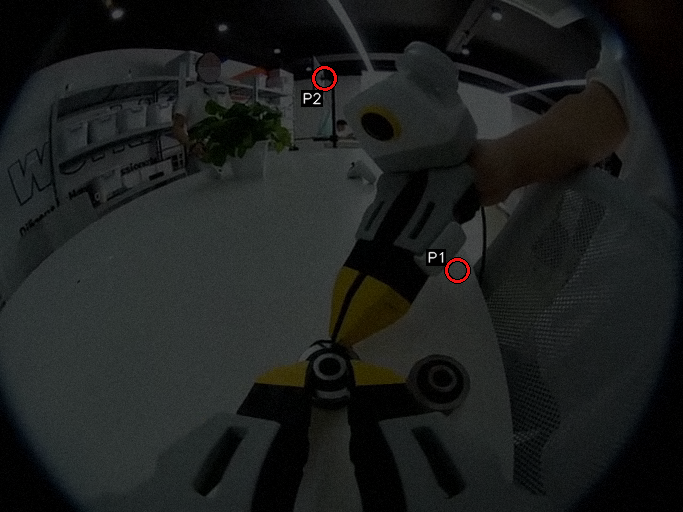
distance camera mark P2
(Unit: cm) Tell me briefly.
Somewhere near 158.0 centimetres.
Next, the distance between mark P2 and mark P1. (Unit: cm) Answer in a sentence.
It comes to 216.5 centimetres.
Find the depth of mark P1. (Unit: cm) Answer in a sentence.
It's about 24.1 centimetres away.
